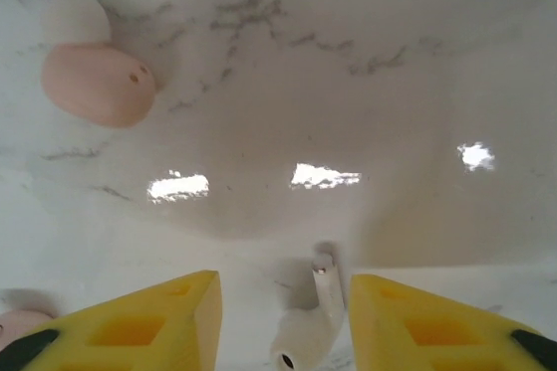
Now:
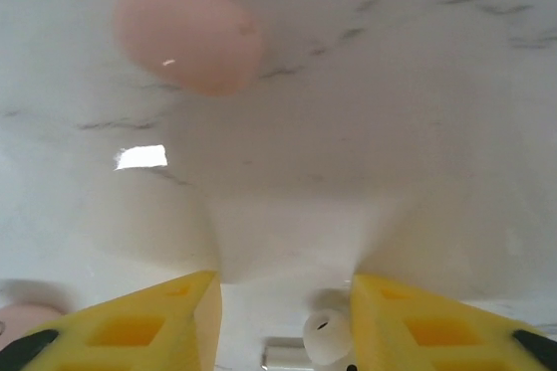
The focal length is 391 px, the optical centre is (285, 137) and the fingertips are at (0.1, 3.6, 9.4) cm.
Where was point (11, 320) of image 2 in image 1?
[10, 323]
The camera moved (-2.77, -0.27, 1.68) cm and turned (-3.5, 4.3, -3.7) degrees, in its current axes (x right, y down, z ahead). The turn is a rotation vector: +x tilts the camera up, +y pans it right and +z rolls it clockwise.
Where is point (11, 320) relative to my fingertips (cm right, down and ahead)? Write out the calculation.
Same point in image 1: (10, 323)
Lens distortion: small
With the camera's turn undone = (10, 323) rotated by (3.5, -4.3, 3.7) degrees = (-40, 285)
Disparity in x = -40 - 11 = -51 px
Pixels from centre = -40 - 285 = -325 px
Depth = (focal length * move right - pixels from centre * move ahead) / disparity = (391 * (-2.77) - (-325) * 1.68) / (-51) = (-1083.07 - (-546)) / (-51) = -537.07 / (-51) = 10.5 cm
Right of the camera ~ -7.5 cm
Down from the camera ~ 5.0 cm
From the fingertips = (right, down, depth) - fingertips = (-7.5, 5.0, 10.5) - (0.1, 3.6, 9.4) = (-7.6, 1.4, 1.1) cm
Would the fingertips close on that exact spot? no
